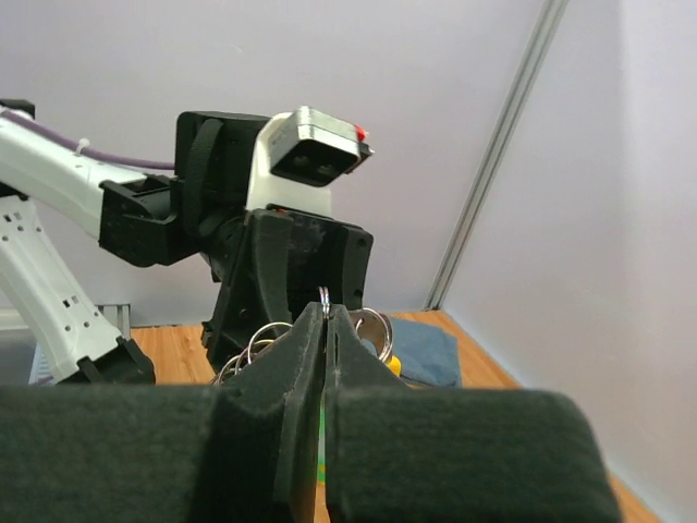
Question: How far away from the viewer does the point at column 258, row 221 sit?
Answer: ~22.7 cm

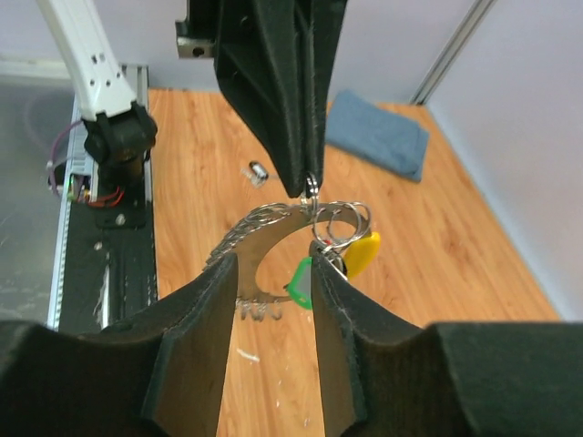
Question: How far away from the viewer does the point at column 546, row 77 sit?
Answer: ~69.1 cm

